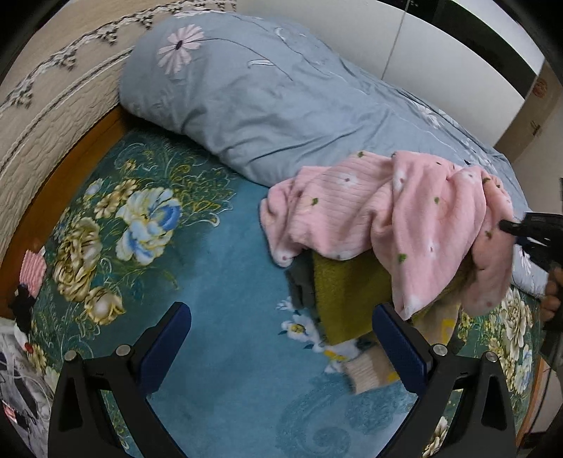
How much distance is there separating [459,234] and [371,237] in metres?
0.13

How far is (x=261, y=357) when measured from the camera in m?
0.34

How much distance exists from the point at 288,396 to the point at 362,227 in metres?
0.31

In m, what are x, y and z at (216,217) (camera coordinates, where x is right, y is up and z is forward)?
(-0.137, 0.051, 0.456)

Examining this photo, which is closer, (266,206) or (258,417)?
(258,417)

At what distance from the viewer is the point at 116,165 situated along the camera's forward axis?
0.49 m

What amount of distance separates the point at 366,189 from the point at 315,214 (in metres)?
0.10

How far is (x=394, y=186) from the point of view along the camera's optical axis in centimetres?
28.3

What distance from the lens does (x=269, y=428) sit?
0.912 feet

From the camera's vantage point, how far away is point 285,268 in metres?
0.42

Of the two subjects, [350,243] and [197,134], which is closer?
[350,243]

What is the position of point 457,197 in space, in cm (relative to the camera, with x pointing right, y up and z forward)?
(25.5, 6.4, 23.0)

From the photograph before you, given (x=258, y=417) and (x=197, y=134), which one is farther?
(x=197, y=134)

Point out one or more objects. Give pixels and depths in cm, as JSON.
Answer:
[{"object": "grey-blue duvet", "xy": [282, 102], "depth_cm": 44.8}, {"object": "teal floral bedspread", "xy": [225, 282], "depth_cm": 40.2}]

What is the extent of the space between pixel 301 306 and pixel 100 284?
17.87 inches

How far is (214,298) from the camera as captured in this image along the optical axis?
38.7 cm

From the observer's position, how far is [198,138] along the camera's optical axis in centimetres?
47.7

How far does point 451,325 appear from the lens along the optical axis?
28.5 cm
